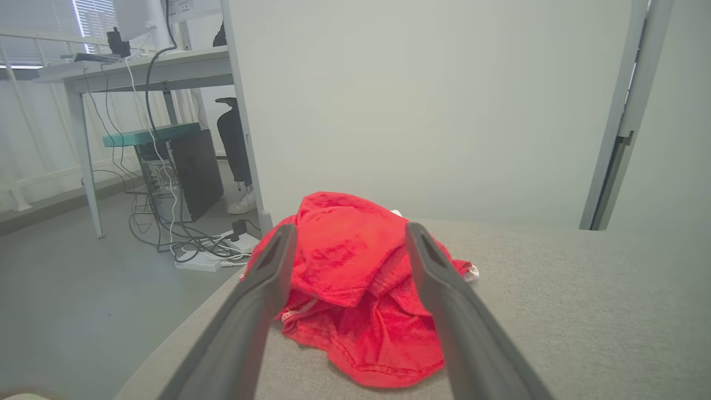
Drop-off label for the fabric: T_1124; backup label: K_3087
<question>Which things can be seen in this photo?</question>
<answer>There is red fabric, a pale surface, a light panel, a desk, tangled cables, a power strip, a person's leg and shoe, and two gripper fingers.</answer>
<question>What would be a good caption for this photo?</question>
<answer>A crumpled red garment lies on a pale surface between two gripper fingers.</answer>
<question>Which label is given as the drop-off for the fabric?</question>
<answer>The drop-off label for the fabric is T_1124.</answer>
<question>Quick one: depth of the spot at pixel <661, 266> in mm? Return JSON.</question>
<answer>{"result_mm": 322}</answer>
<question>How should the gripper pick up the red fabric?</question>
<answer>Pinch a raised fold and lift gently.</answer>
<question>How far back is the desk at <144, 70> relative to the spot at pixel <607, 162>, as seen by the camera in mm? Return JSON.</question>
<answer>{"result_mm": 230}</answer>
